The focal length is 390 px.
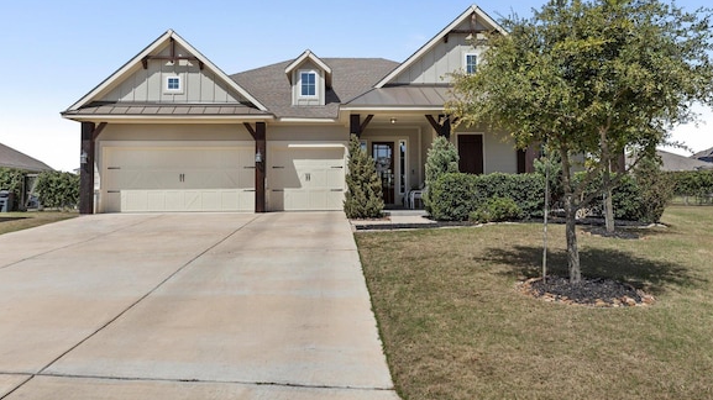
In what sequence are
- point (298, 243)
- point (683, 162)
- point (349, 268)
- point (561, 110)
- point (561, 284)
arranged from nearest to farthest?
point (561, 110) < point (561, 284) < point (349, 268) < point (298, 243) < point (683, 162)

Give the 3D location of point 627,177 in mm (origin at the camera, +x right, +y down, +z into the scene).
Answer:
(7190, -607, 10523)

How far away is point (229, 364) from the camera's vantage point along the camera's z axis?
3.34m

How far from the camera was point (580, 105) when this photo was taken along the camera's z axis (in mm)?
4666

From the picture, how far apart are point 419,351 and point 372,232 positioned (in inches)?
233

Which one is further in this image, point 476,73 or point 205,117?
point 205,117

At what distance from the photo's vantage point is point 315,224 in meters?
10.9

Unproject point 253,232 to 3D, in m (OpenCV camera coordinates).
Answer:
(-2.49, 0.80, 9.58)

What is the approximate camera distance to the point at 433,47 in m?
14.0

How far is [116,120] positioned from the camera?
43.4ft

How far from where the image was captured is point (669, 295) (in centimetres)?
503

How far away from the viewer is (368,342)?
12.5ft

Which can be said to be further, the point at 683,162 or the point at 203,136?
the point at 683,162

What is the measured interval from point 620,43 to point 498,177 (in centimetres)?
656

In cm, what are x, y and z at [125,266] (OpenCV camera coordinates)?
(-383, 110, 653)

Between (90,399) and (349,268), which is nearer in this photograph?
(90,399)

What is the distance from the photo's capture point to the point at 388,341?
3.81 m

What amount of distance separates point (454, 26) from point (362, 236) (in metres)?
9.00

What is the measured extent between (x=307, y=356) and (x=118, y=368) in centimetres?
156

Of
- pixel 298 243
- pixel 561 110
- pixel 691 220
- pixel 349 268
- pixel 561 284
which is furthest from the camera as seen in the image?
pixel 691 220

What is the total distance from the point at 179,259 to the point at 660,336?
677 cm

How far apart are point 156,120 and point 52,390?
12.1m

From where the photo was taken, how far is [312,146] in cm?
1444
